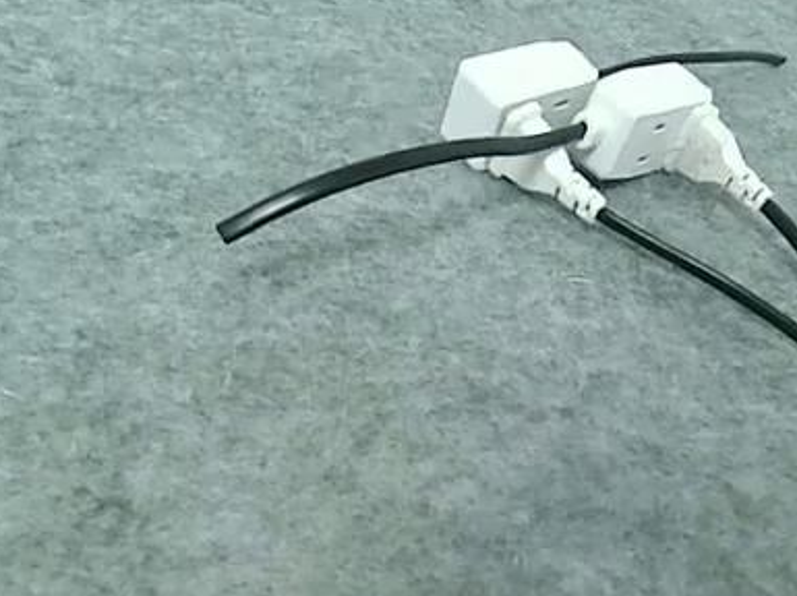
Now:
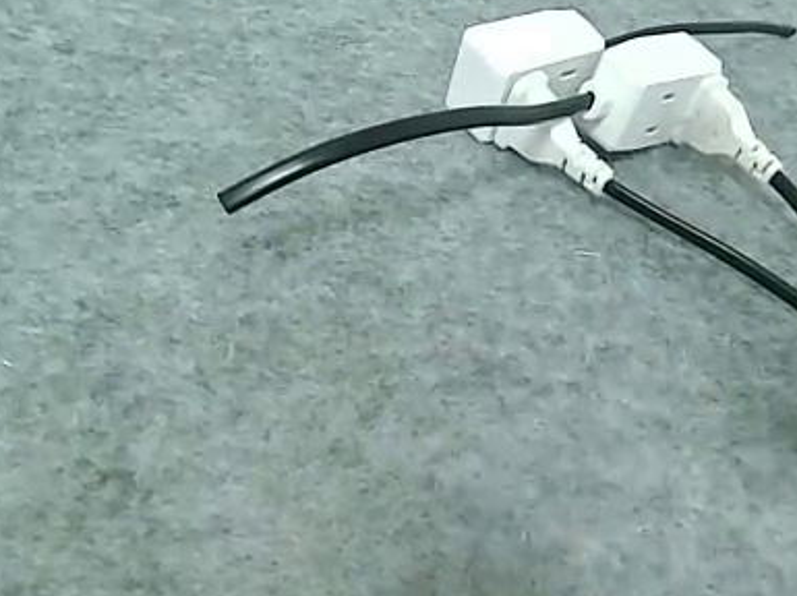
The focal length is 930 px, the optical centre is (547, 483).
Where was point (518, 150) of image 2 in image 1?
[512, 178]
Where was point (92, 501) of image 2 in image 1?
[89, 529]
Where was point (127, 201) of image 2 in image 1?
[126, 231]
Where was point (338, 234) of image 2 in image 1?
[334, 263]
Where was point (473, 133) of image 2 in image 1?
[468, 163]
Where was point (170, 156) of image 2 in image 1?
[169, 186]
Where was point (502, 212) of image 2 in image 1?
[496, 239]
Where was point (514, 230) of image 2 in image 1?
[508, 258]
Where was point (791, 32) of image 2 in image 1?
[781, 60]
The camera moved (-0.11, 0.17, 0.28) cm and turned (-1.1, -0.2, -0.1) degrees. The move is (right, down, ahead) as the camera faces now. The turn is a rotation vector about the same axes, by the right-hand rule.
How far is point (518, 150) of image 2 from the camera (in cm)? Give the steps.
Same point in image 1: (512, 178)
Lens distortion: small
With the camera's turn undone = (512, 178) rotated by (1.1, 0.2, 0.1) degrees = (516, 158)
Parallax in y = 158 − 150 = 8 px, too small to triangulate
Depth ≈ 29.6 cm
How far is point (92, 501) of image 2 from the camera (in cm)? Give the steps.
Same point in image 1: (89, 529)
Lens distortion: small
With the camera's turn undone = (89, 529) rotated by (1.1, 0.2, 0.1) degrees = (93, 510)
Parallax in y = 510 − 501 = 9 px, too small to triangulate
Depth ≈ 19.0 cm
